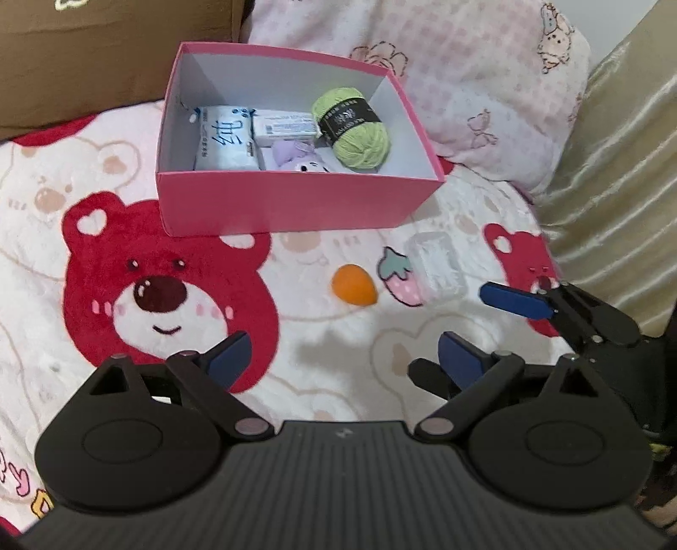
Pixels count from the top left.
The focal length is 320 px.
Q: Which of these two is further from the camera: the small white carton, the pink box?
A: small white carton
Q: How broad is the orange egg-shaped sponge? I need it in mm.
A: 51
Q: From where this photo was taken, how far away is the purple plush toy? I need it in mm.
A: 349
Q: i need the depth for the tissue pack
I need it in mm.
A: 336
